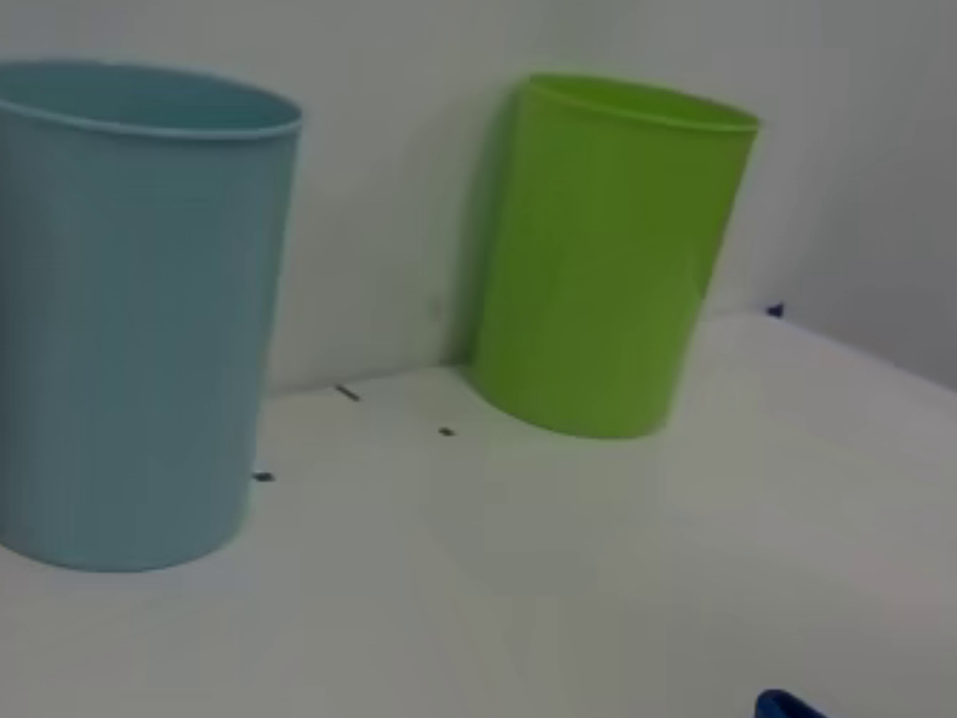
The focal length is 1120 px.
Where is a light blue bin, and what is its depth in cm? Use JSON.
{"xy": [126, 272], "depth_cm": 49.1}
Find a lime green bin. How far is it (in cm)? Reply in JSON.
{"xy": [610, 232], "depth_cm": 72.6}
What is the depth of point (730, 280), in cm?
105.9
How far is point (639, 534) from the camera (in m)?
0.672
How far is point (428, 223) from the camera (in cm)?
79.9
